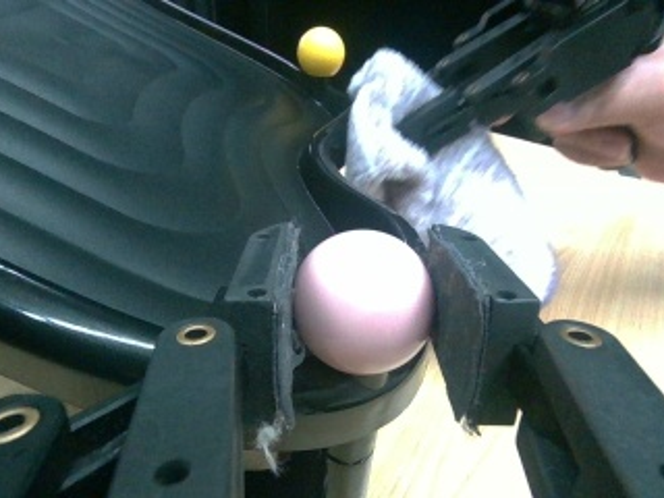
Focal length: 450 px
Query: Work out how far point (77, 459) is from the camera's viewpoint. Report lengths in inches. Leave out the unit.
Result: 2.3
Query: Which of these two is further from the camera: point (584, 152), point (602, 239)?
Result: point (602, 239)
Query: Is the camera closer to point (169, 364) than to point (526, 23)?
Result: yes
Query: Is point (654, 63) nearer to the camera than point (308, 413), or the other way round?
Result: point (308, 413)
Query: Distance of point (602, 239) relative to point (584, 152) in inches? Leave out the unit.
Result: 6.3
